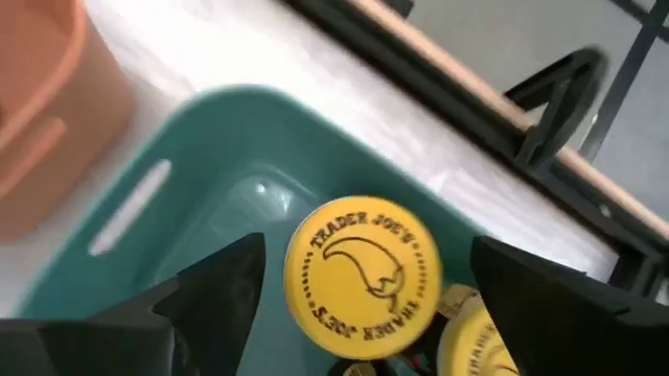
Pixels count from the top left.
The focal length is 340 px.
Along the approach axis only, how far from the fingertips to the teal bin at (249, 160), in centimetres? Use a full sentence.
Looking down the gripper's axis, the fingertips are behind the teal bin by 9.2 centimeters.

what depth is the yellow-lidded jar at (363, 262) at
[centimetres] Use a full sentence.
From where the picture was taken, the yellow-lidded jar at (363, 262) is about 10.4 centimeters away.

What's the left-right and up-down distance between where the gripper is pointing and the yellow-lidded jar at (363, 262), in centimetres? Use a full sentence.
To face the yellow-lidded jar at (363, 262) head-on, the hand should translate 0.3 centimeters to the left and 0.2 centimeters down.

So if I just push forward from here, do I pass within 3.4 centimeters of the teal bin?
No

